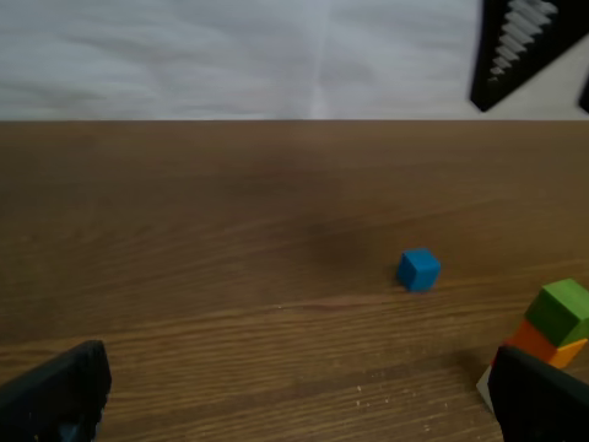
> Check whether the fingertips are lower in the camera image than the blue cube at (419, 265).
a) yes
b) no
a
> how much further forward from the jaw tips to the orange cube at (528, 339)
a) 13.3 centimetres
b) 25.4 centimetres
a
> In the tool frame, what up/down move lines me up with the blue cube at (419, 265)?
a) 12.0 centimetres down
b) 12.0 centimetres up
a
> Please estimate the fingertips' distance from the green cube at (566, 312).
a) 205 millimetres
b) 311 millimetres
a
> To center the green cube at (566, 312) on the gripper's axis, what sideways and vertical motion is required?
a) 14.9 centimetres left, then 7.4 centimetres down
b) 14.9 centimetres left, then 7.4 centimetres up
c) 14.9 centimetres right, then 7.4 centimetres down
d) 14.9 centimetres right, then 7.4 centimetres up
c
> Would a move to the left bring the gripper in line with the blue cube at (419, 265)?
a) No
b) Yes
a
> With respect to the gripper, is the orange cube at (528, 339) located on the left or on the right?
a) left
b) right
b
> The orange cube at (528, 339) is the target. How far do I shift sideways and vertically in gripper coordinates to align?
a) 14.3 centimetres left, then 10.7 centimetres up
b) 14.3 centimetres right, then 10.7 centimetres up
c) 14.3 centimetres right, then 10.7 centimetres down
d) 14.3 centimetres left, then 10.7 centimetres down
c
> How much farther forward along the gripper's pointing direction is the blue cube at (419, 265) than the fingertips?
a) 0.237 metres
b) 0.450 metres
a
